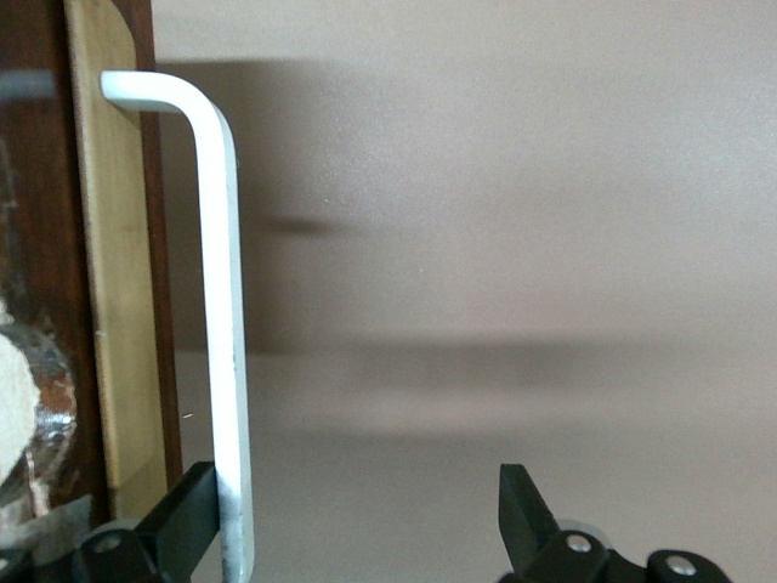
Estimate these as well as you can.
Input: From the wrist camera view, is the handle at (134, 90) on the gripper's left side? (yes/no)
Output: yes
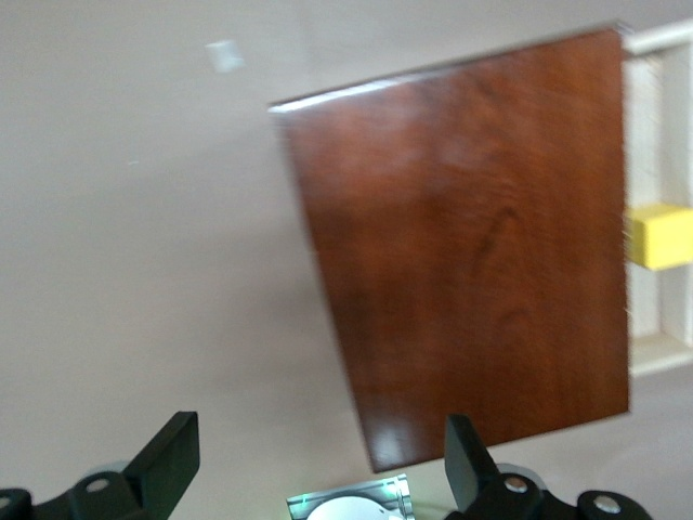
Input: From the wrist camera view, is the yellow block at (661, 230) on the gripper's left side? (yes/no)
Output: no
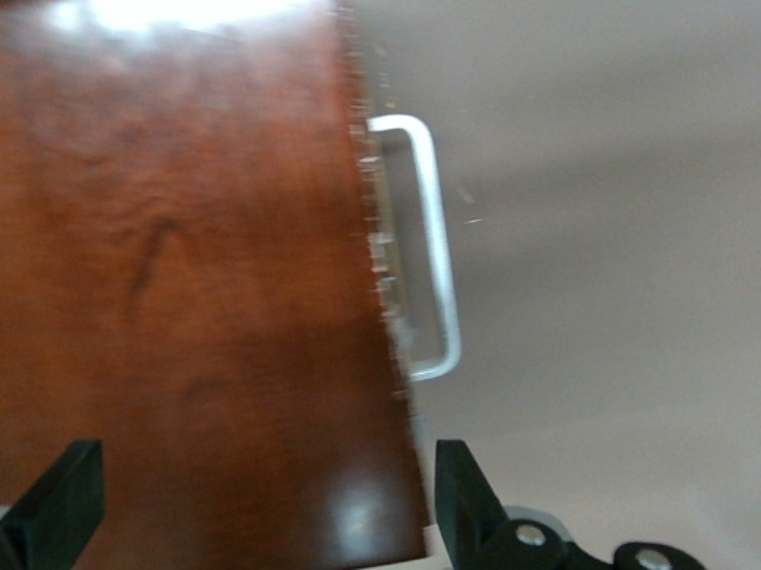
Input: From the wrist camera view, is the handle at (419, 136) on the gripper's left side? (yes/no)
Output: no
